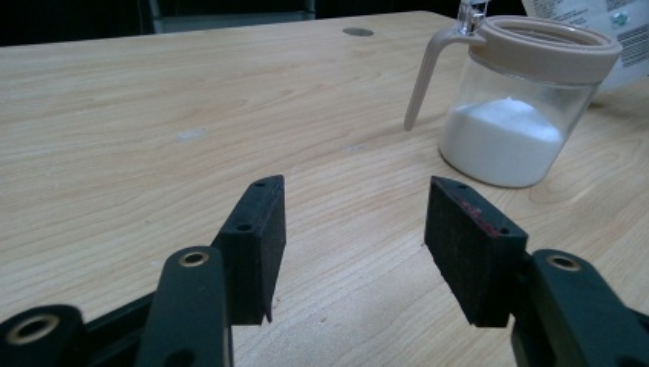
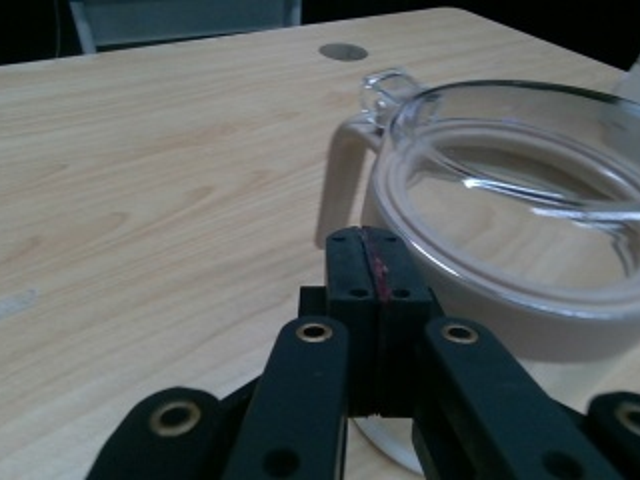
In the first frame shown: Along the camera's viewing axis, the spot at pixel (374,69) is 39.4 centimeters out.
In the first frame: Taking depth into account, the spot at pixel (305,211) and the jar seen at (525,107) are 14.5 centimeters apart.
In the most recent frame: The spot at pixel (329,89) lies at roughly 36.8 centimeters from the camera.
